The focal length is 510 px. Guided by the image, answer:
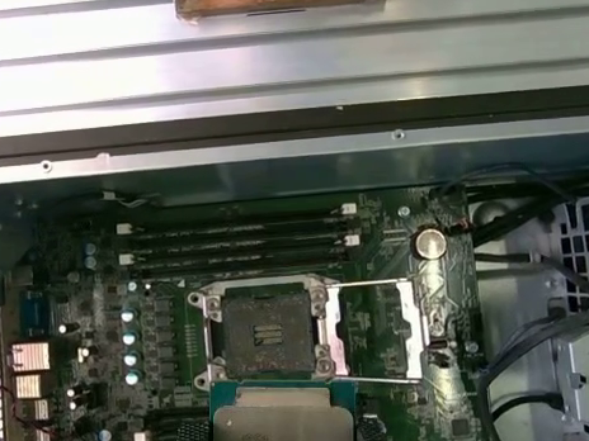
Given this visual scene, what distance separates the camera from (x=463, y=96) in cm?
20.3

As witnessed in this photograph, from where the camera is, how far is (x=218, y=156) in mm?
194

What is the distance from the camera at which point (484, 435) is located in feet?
1.099

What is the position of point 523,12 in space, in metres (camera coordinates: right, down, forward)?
(0.168, -0.154, 0.392)

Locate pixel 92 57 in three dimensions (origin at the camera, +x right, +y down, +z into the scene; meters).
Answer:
(-0.151, -0.122, 0.370)

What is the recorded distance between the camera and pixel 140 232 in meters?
0.330

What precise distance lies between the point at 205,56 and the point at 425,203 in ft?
0.631

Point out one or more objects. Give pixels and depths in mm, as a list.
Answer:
- cpu cover [376, 331]: 338 mm

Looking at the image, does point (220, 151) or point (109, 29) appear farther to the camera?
point (109, 29)

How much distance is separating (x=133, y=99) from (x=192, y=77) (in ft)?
0.151

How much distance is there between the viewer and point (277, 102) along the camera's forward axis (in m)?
0.376

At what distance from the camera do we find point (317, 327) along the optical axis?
330 mm

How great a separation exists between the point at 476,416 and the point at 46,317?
0.966 ft

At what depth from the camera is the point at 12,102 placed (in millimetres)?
361

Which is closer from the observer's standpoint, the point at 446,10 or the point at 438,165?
the point at 438,165

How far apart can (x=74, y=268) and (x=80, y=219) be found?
33 mm

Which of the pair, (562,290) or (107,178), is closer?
(107,178)

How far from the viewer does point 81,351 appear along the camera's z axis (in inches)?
12.41
